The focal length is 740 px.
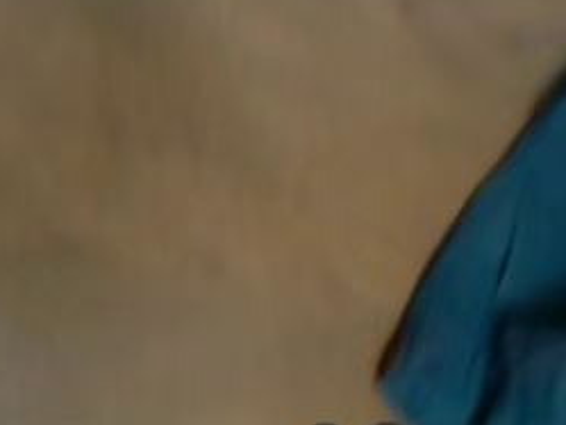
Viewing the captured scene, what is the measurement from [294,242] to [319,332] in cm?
6.3

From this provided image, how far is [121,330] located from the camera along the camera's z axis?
44.4cm

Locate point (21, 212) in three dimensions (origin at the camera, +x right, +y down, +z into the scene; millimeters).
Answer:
(-147, 0, 438)

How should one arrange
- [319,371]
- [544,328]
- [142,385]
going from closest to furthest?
[142,385] → [319,371] → [544,328]

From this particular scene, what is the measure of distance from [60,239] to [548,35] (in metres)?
0.453

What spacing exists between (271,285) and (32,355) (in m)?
0.148

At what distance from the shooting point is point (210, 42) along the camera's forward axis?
508 millimetres

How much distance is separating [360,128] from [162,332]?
20.5cm

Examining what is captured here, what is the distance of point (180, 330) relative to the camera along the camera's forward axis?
0.457 meters

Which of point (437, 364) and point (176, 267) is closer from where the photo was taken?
point (176, 267)

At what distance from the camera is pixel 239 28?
519 mm

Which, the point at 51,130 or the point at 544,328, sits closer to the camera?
the point at 51,130

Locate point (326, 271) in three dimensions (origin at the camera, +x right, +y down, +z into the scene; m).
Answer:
(0.031, 0.040, 0.503)

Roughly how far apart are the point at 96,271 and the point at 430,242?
239 millimetres

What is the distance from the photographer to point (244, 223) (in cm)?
48.8

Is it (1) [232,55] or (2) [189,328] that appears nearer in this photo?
(2) [189,328]

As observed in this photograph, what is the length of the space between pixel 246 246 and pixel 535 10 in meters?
0.357

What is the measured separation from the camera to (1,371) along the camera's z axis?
415 mm

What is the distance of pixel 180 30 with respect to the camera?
1.648 ft

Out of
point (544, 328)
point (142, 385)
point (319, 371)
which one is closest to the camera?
point (142, 385)

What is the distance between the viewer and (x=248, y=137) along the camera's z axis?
504 mm

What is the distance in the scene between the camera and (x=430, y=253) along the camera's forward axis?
540mm

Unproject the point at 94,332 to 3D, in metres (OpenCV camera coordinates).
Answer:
(-0.107, 0.069, 0.438)
